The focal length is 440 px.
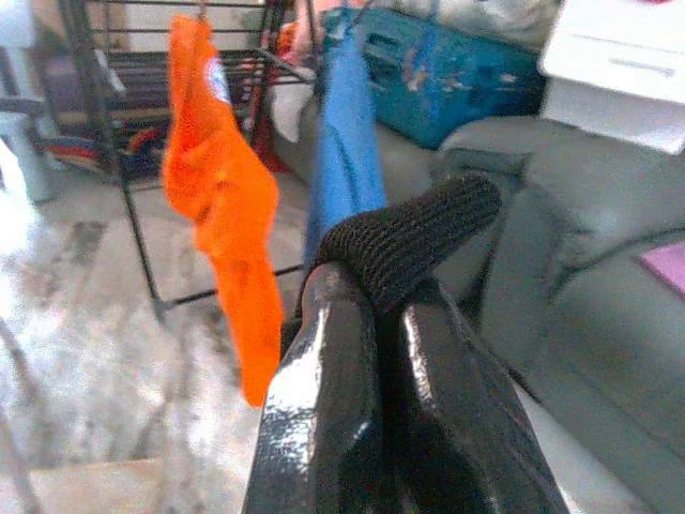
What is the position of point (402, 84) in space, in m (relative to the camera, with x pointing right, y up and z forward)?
(0.132, 0.401, 1.015)

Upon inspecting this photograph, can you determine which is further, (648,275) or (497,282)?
(497,282)

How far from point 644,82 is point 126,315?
1.181 meters

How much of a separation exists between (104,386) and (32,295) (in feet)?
1.167

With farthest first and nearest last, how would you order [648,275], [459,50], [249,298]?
[459,50], [648,275], [249,298]

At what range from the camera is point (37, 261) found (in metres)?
1.124

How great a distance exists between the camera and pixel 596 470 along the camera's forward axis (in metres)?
0.841

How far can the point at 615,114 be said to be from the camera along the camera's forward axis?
0.885 m

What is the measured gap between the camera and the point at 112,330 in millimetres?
968

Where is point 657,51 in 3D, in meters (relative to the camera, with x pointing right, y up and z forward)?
(0.572, 0.375, 0.797)

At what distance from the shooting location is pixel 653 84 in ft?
2.639

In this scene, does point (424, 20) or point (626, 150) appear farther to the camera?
point (424, 20)

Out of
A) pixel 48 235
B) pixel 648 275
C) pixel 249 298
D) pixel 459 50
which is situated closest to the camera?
pixel 249 298

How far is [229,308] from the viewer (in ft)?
1.813

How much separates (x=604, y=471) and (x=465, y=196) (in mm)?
988

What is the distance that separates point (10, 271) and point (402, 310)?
132.7cm

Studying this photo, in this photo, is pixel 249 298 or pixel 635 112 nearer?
pixel 249 298

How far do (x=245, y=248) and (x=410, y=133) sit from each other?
0.659m

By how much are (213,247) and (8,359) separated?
0.686 meters

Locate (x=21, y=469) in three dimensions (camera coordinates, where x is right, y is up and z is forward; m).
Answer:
(-0.510, -0.336, 0.680)

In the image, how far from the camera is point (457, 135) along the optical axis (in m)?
0.919

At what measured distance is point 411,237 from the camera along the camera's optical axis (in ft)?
0.253

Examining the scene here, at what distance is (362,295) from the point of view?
0.071 metres
